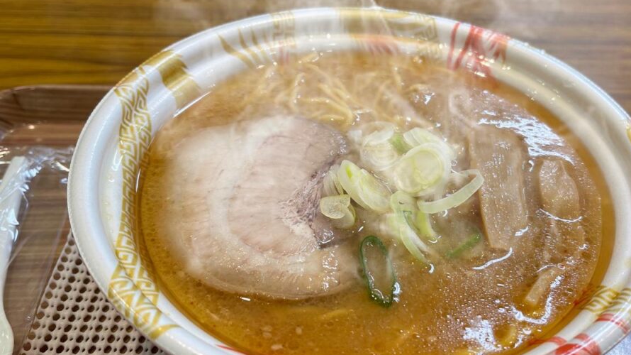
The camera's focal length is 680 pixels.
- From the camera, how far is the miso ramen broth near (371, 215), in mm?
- About 232 millimeters
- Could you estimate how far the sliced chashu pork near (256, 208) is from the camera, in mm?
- About 232 millimeters
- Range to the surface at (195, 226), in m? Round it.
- About 0.23 meters
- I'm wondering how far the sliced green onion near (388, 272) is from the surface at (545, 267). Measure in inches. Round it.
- About 2 inches
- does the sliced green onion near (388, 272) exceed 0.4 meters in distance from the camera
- No
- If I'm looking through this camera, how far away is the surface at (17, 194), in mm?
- About 253 millimeters
